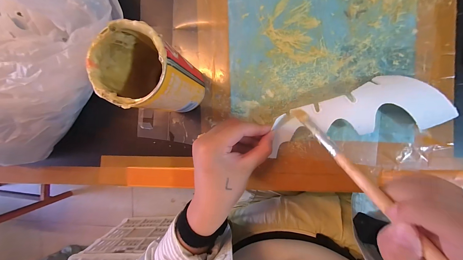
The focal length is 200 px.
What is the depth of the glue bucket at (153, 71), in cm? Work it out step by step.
Edge pixels: (87, 72), (201, 73)
Physical span ≈ 11.8 cm
Span in pixels = √((201 - 87)² + (73 - 72)²) = 114 px
Depth = focal length × physical span / span in pixels = 200 × 11.8 / 114 = 20.7 cm
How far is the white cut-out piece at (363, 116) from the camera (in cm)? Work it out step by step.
Edge pixels: (271, 128), (445, 96)
Physical span ≈ 20.4 cm
Span in pixels = √((445 - 271)² + (128 - 96)²) = 177 px
Depth = focal length × physical span / span in pixels = 200 × 20.4 / 177 = 23.1 cm
